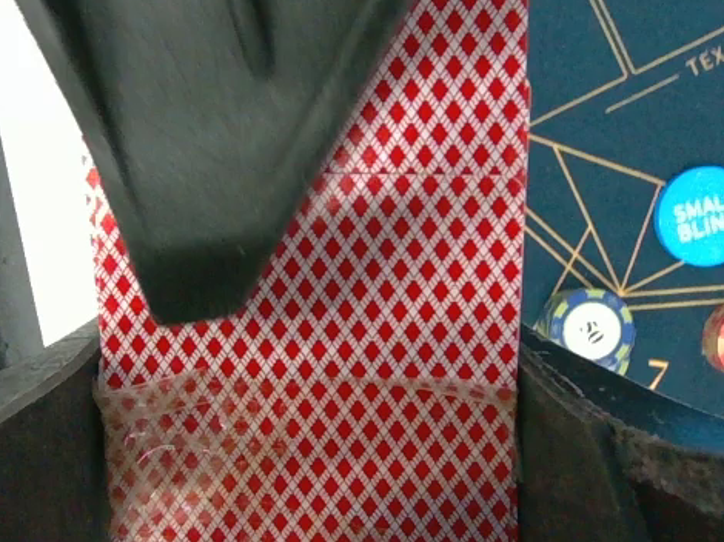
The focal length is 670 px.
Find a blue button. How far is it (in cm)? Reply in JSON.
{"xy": [707, 204], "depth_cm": 33.4}
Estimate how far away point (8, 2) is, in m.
0.327
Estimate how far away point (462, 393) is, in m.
0.100
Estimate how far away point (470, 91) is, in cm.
9.6
